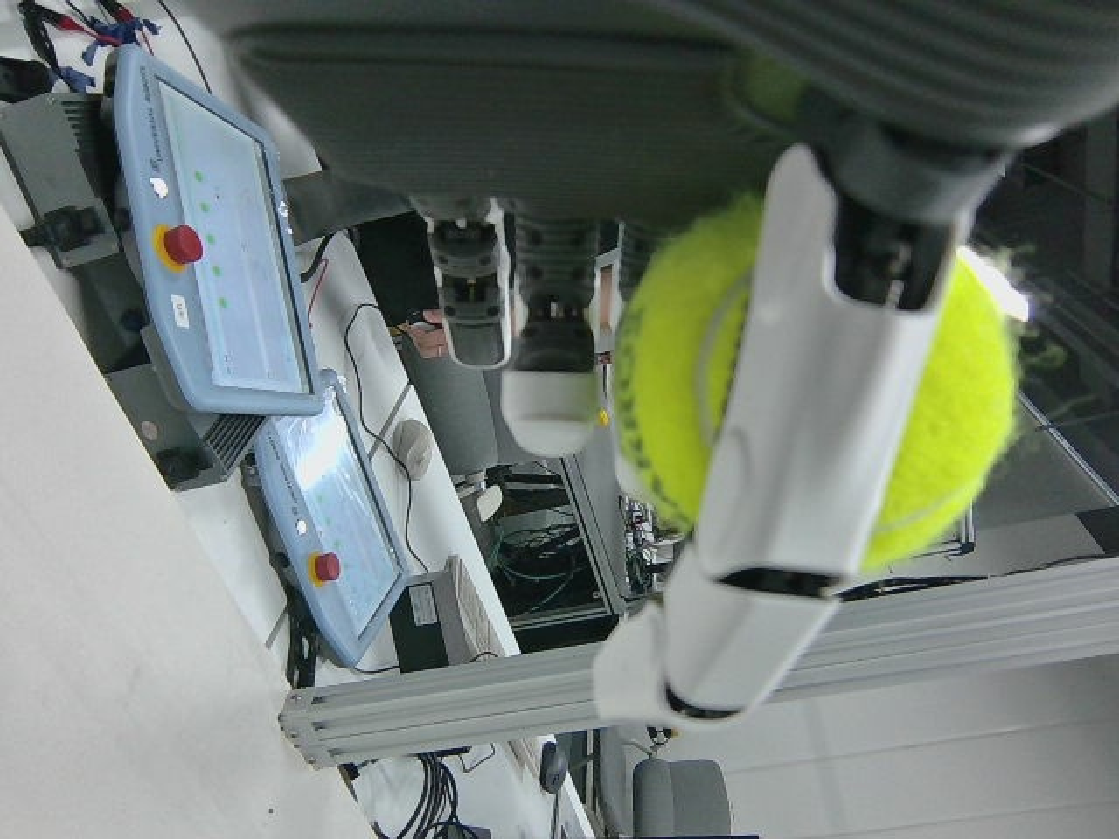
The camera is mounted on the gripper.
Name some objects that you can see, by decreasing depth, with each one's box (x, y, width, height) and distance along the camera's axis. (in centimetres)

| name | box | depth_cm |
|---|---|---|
| black computer mouse | [539, 741, 29, 53] | 155.3 |
| blue tablet control panel | [255, 371, 152, 295] | 89.4 |
| blue tablet control panel | [112, 47, 210, 369] | 68.9 |
| aluminum profile beam | [280, 558, 839, 209] | 54.0 |

